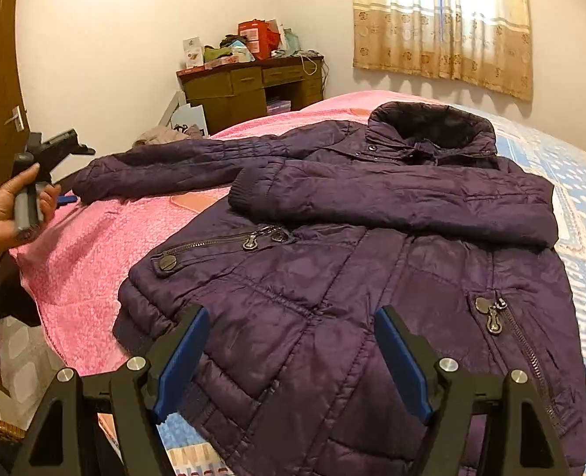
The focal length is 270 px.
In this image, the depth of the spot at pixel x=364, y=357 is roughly 14 cm.
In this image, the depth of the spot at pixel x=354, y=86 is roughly 198 cm.
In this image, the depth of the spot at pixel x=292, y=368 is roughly 15 cm.
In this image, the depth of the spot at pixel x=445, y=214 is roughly 24 cm.
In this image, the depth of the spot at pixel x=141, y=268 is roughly 22 cm.
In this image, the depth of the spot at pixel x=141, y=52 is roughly 127 cm.
